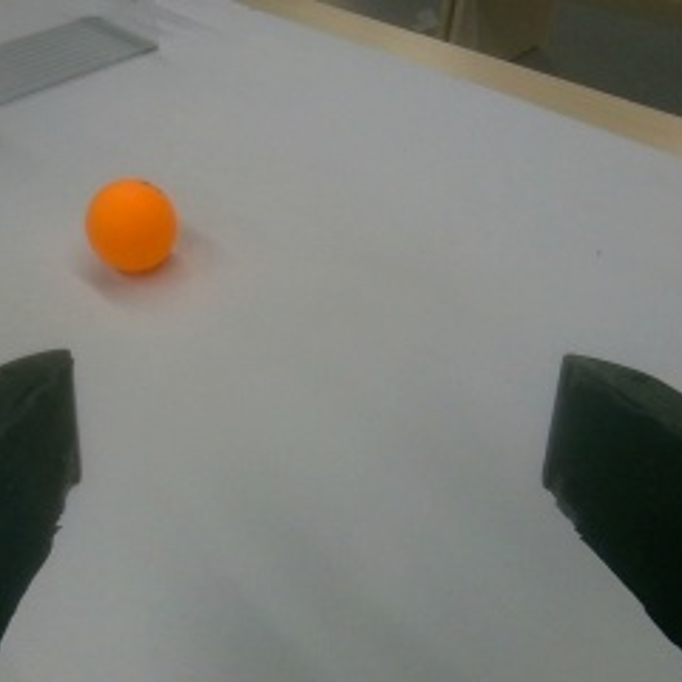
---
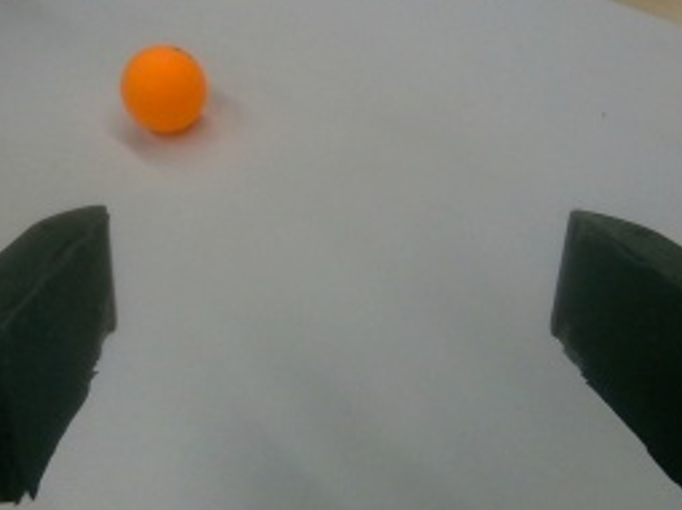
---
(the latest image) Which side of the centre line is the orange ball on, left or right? Left
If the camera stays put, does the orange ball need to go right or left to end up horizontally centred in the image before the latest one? Right
